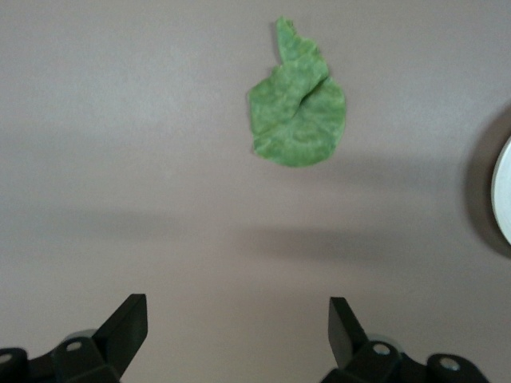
* **the green lettuce leaf side-to-side offset from the gripper axis:** right by 52 millimetres
* **the green lettuce leaf forward distance from tips along the tool axis:** 164 millimetres
* **Image-frame vertical shift to point the jaws at the green lettuce leaf:** up
